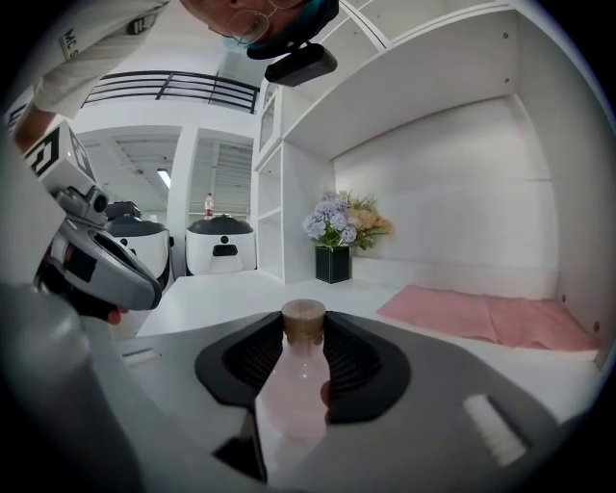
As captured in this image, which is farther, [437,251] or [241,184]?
[241,184]

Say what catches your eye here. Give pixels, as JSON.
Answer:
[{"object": "pink cloth", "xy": [481, 313]}, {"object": "small container", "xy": [294, 385]}]

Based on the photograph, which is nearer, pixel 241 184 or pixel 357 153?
pixel 357 153

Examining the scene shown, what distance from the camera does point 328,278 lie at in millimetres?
458

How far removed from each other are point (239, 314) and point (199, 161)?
3.100 meters

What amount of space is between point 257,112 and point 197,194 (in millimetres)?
3148

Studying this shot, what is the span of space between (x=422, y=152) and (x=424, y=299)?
0.389 metres

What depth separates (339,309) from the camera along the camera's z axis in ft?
0.928

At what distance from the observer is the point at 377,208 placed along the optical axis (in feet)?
1.447

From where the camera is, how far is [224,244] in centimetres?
91.5

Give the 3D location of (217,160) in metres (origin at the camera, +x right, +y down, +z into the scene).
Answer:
(-1.651, -1.502, 2.177)

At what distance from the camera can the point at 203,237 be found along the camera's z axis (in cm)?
84.8

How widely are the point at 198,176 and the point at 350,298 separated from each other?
12.388ft

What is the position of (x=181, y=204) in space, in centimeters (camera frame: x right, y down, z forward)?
(-138.8, -42.4, 127.2)

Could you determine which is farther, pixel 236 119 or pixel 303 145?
pixel 236 119

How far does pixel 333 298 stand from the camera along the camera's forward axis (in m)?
0.340

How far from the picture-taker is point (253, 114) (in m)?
1.640

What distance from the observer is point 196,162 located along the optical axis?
6.971ft
